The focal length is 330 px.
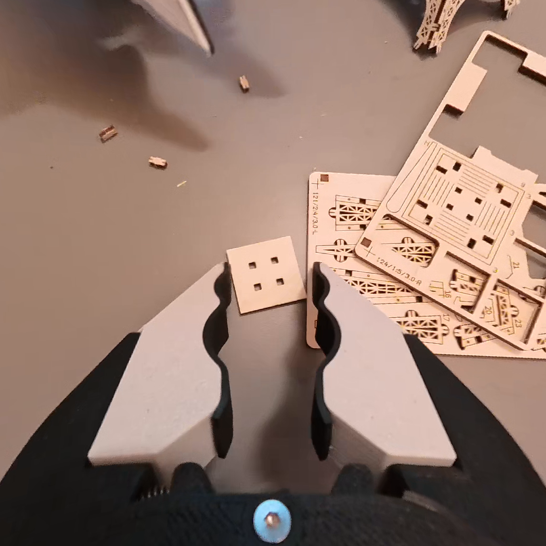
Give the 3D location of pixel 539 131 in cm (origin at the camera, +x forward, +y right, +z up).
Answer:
(18.7, 14.8, 7.8)

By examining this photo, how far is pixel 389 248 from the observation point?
161mm

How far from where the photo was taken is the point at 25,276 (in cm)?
15.4

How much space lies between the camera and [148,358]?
0.270ft

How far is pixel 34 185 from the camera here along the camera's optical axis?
0.17 m

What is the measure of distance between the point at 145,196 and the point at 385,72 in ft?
0.50

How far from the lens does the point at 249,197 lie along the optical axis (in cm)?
17.0

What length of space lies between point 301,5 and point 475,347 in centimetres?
21.7

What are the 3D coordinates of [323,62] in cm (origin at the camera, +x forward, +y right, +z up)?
(19.6, 2.9, 11.9)

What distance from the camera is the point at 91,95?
18.4cm

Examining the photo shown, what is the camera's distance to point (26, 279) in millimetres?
153

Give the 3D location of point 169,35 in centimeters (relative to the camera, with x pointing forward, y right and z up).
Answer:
(19.8, -6.0, 13.6)

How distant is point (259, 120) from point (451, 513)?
18.3 centimetres

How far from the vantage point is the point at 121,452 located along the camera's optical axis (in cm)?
6.0

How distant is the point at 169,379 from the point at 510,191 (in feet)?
0.61

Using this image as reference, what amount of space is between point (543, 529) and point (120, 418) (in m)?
0.08

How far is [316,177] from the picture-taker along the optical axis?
17.3 cm
